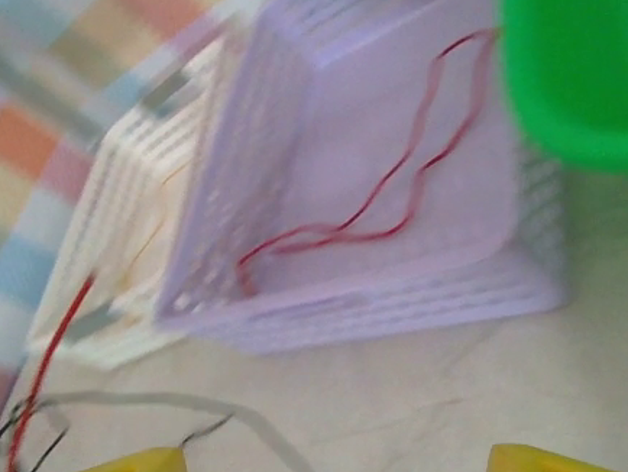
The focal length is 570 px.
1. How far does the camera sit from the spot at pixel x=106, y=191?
64.2 cm
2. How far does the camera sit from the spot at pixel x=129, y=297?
41.7 cm
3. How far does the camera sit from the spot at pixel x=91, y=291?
58.3 cm
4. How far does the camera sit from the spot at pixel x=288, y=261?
44.8 cm
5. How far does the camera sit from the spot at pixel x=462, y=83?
41.4 cm
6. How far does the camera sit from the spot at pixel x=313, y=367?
37.5 cm
